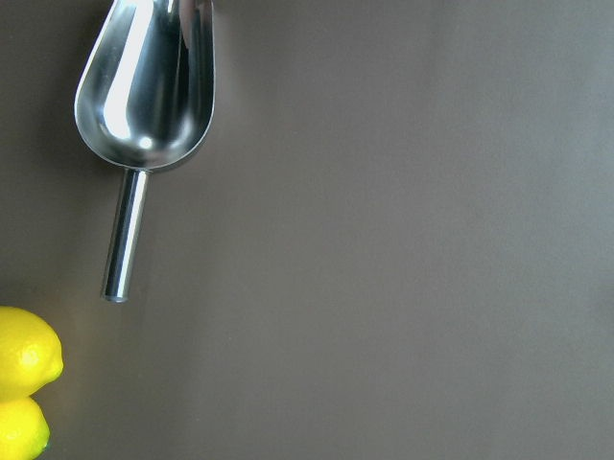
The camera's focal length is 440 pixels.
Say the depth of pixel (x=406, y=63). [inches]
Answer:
14.3 in
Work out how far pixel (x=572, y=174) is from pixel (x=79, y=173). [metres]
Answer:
0.410 m
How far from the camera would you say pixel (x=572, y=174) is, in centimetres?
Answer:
37.4 cm
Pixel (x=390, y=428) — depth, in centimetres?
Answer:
38.8 cm
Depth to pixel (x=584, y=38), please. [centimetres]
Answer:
36.5 cm
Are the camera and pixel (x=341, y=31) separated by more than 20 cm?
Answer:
Yes
